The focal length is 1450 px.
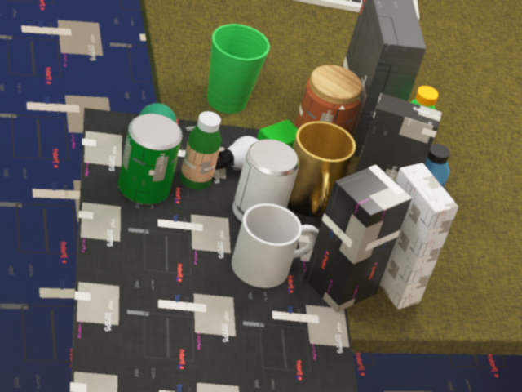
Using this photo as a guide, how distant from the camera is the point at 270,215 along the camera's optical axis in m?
1.97

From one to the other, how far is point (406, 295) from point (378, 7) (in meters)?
0.44

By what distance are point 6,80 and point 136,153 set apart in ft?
5.47

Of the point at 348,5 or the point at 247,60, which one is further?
the point at 348,5

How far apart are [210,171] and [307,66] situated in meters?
0.37

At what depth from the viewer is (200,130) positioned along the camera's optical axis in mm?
2019

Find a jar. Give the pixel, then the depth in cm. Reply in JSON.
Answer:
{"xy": [330, 97], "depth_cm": 210.2}

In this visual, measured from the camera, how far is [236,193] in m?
2.04

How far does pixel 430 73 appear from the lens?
2.41m

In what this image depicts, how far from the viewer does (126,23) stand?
12.583 ft

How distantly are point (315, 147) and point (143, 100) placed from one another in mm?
1562

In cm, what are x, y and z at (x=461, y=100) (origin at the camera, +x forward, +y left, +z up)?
(237.1, -32.7, 15.6)

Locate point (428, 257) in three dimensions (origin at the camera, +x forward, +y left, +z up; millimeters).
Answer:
(1928, -223, -82)

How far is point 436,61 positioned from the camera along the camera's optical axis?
7.995ft

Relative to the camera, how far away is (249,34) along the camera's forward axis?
2202 millimetres

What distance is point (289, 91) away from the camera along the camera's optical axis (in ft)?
7.52

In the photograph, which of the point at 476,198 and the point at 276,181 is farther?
the point at 476,198

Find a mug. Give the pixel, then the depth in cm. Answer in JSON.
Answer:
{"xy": [265, 256], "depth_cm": 192.0}
